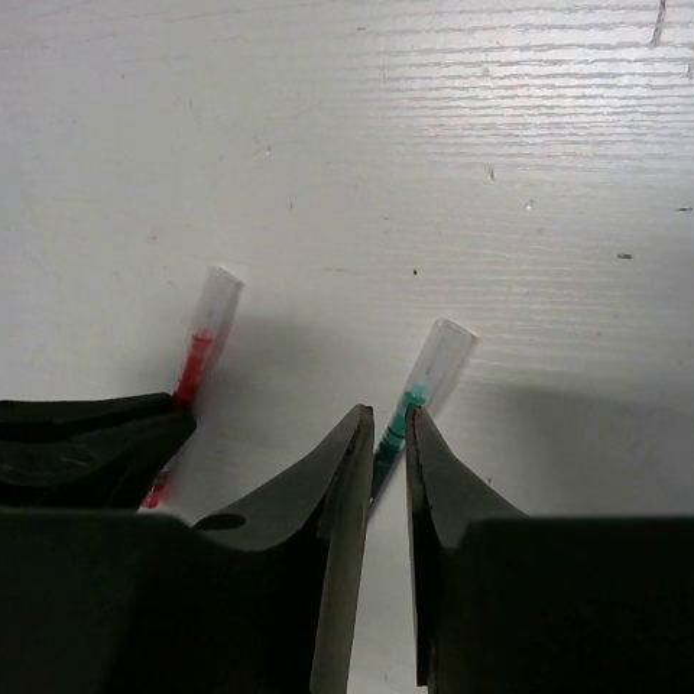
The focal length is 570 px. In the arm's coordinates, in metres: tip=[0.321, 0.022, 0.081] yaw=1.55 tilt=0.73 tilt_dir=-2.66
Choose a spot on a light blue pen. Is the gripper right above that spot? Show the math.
Light blue pen: at (447, 347)
Spot straight below the gripper: (470, 357)
Gap right in the image ≈ -0.009 m
Gap up in the image ≈ 0.003 m
Image right, in the arm's axes = (cos(yaw), sin(yaw)) = (cos(1.55), sin(1.55)) = (0.021, 1.000)
Image up, in the arm's axes = (-sin(yaw), cos(yaw)) = (-1.000, 0.021)
Move = gap right × image right + gap up × image up = -0.009 × (0.021, 1.000) + 0.003 × (-1.000, 0.021) = (-0.003, -0.009) m
New position = tip + move = (0.321, 0.022) + (-0.003, -0.009) = (0.318, 0.013) m
Length of the move = √((-0.003)² + (-0.009)²) = 0.009 m
Lined up (within 0.02 m)? 0.009 < 0.02, so yes
